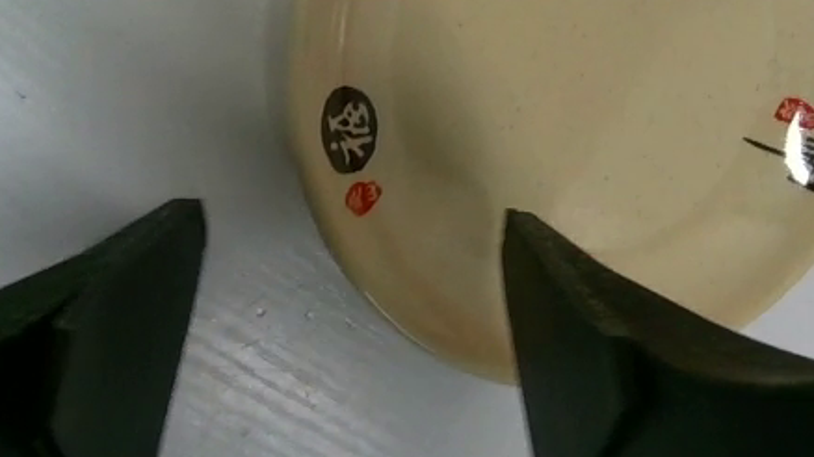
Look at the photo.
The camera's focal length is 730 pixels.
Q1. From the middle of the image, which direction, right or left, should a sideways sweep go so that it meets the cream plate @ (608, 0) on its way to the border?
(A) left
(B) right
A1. B

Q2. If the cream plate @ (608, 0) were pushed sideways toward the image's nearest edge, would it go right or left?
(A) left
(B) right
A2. B

